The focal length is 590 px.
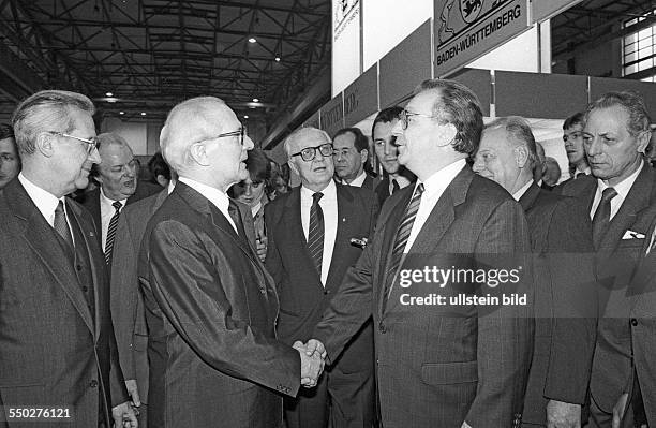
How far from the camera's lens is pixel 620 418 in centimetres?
226

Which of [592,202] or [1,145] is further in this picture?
[1,145]

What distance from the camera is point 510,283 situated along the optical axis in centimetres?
189

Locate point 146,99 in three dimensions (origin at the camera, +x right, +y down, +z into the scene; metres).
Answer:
(-7.26, -4.58, 23.50)

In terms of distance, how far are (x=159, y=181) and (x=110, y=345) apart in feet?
8.68

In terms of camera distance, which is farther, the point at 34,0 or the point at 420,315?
the point at 34,0

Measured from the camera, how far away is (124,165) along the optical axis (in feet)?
11.9

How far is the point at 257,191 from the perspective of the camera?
445cm

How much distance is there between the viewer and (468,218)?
1.94 metres

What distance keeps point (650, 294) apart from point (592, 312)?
1.26 feet

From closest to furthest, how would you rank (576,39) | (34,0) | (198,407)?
(198,407)
(34,0)
(576,39)

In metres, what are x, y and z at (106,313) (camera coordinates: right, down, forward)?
(-0.84, 0.38, 2.24)

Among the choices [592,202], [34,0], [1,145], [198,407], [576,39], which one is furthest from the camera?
[576,39]

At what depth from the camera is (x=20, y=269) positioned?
1.92 m

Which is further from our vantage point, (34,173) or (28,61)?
(28,61)

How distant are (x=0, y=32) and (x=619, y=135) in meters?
14.3

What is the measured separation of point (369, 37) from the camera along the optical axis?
22.0 feet

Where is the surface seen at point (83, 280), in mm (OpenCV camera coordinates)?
(-884, 240, 2121)

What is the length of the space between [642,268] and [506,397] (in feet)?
2.36

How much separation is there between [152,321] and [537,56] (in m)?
4.85

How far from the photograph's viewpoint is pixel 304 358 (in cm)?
221

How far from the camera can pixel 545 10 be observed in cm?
275

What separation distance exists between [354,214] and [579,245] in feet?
4.09
